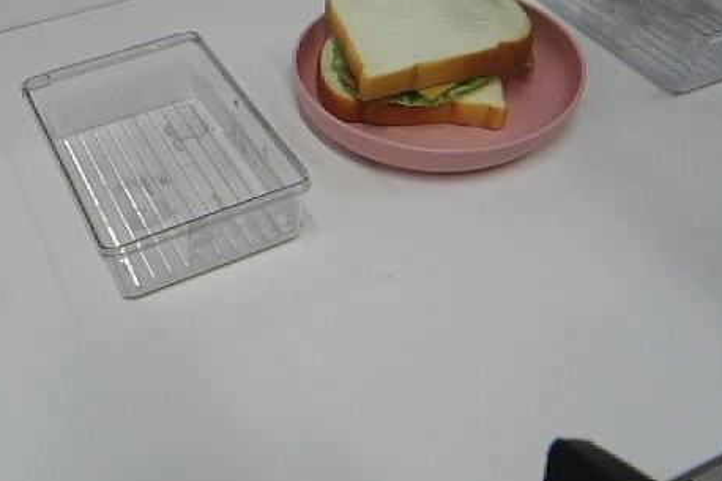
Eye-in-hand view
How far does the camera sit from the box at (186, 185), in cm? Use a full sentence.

Measured from the camera, the box at (186, 185) is 53.8 centimeters away.

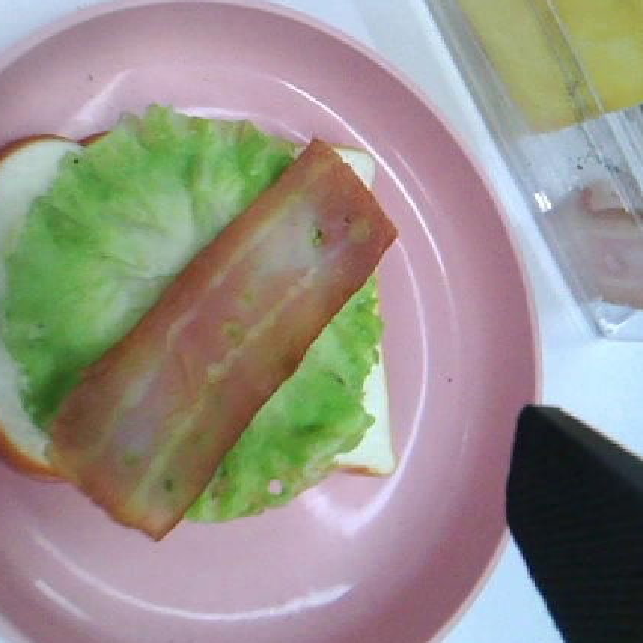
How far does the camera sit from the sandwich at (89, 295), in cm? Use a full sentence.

Measured from the camera, the sandwich at (89, 295) is 20.1 centimeters away.

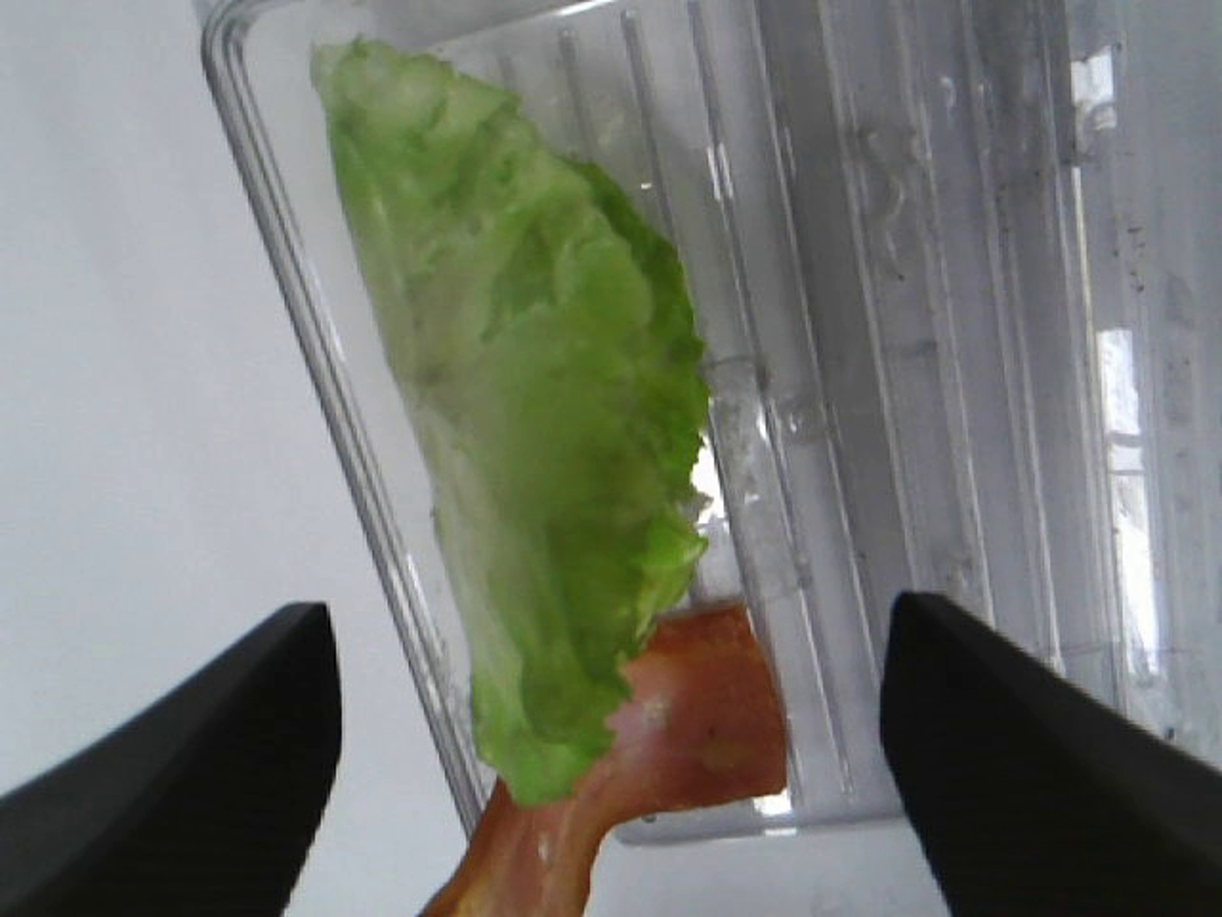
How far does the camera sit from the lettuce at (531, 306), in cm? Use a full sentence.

Measured from the camera, the lettuce at (531, 306) is 11.9 centimeters away.

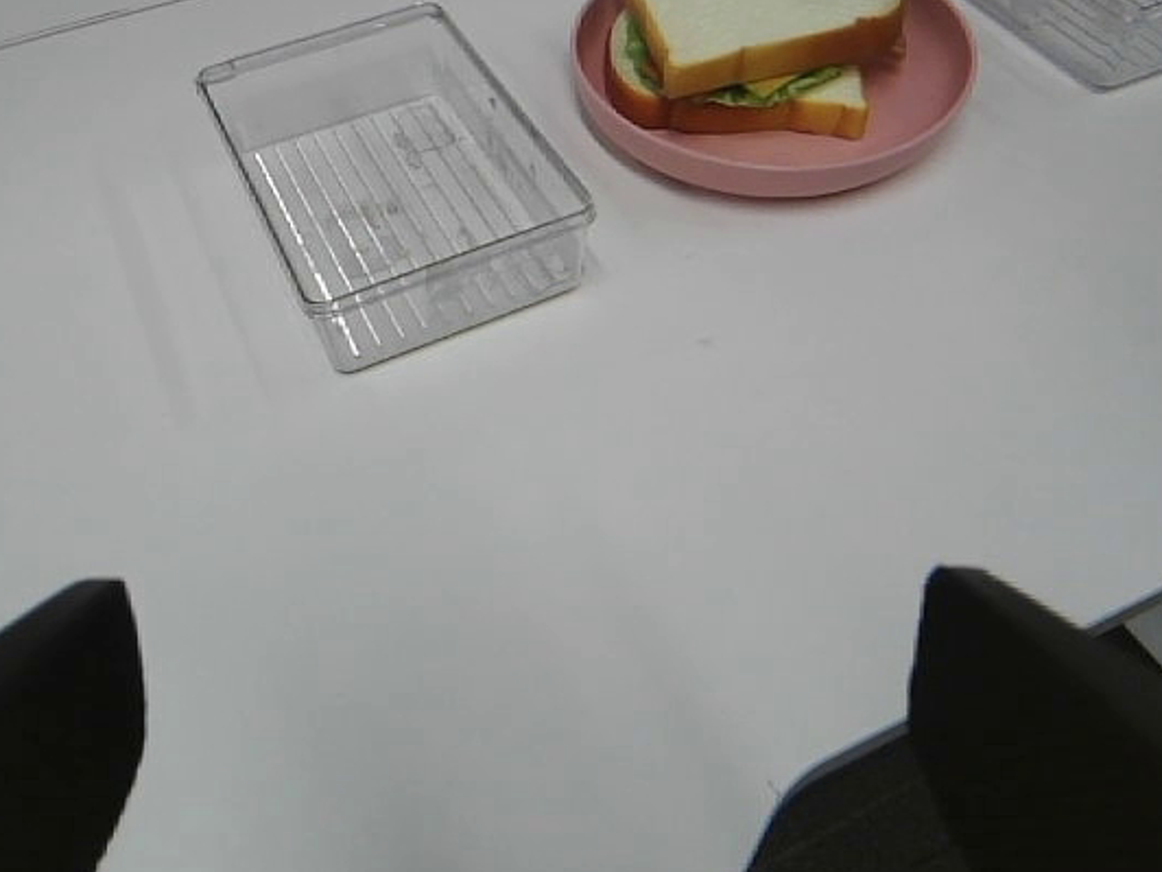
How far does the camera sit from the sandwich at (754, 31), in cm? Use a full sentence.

Measured from the camera, the sandwich at (754, 31) is 53.5 centimeters away.

